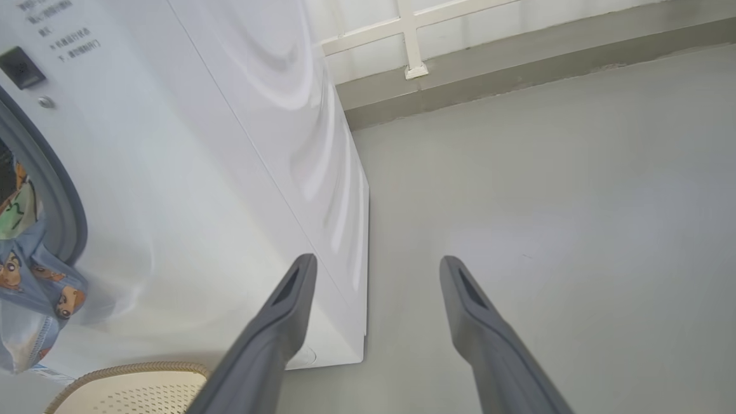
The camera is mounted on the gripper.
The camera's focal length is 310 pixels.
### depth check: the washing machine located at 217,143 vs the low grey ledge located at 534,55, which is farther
the low grey ledge

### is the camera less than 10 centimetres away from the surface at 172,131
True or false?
false

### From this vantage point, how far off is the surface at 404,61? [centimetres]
96.2 centimetres

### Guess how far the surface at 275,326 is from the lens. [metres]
0.076 metres

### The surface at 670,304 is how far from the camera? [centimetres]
36.8 centimetres

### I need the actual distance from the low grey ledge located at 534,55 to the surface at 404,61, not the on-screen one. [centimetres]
36.6 centimetres

